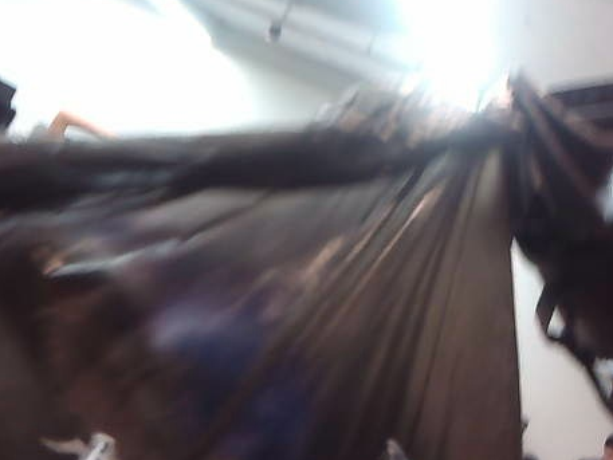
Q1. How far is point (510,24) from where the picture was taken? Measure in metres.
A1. 3.18 m

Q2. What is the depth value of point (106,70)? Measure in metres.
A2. 5.50 m

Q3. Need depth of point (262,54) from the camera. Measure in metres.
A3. 5.89 m

